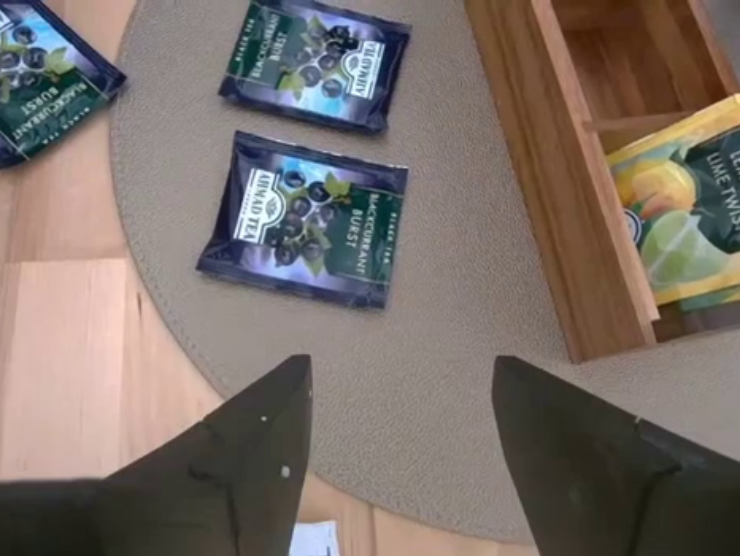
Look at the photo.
Would shoving the wooden tray at pixel <604, 65> leftward bring it closer to the middle of the picture?
Answer: yes
Is the dark blackcurrant packet at pixel <3, 69> closer to the left or right edge of the photo?
Answer: left
If the photo were rotated 90 degrees clockwise, which would be further left: the yellow-green tea packet at pixel <720, 229> or the dark blackcurrant packet at pixel <3, 69>?
Answer: the yellow-green tea packet
Suppose a toy car drives from the yellow-green tea packet at pixel <720, 229> straight to the photo's right side. Does it have to cross the middle of the photo?
Answer: no
Suppose the yellow-green tea packet at pixel <720, 229> slid a tiny bit right within the picture. Would its on-screen distance from the dark blackcurrant packet at pixel <3, 69> grow?
Answer: yes
